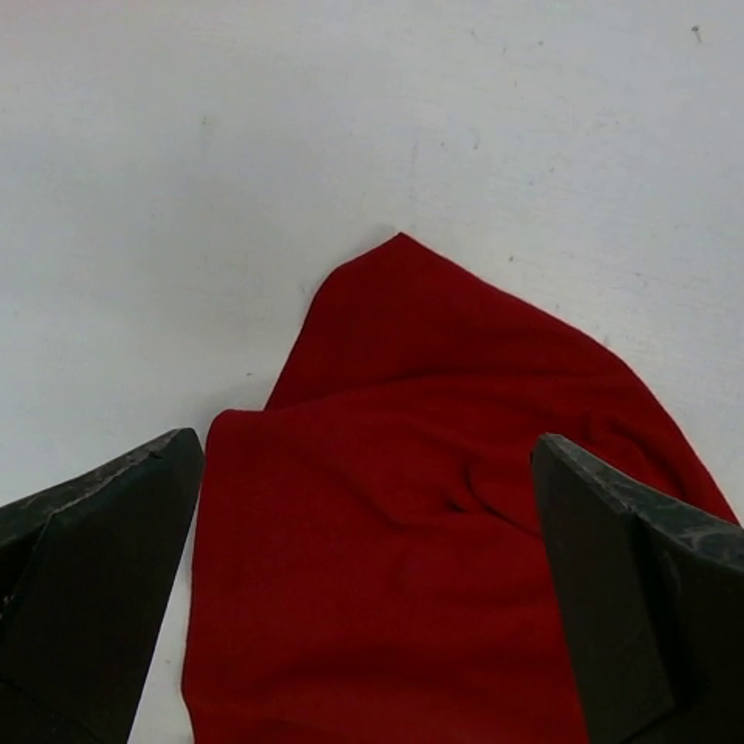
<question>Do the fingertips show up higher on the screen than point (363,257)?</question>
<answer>no</answer>
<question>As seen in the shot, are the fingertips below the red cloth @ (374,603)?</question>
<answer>no</answer>
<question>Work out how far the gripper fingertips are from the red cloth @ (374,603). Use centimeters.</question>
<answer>19.5</answer>
